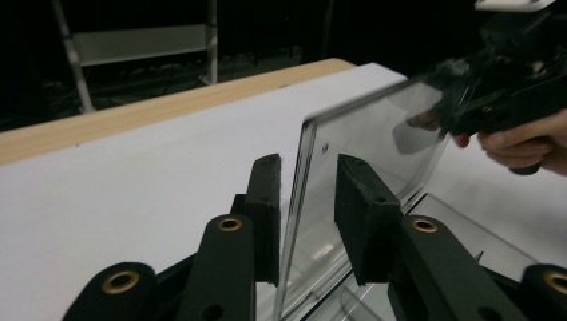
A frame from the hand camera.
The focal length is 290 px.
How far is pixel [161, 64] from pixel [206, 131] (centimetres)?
About 194.5 cm
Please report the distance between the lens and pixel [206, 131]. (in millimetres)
About 365 mm
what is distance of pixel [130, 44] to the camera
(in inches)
About 57.9 in
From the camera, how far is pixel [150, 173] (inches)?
About 11.7 in
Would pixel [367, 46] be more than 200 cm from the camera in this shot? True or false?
False
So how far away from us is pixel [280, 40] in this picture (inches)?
About 98.4 in
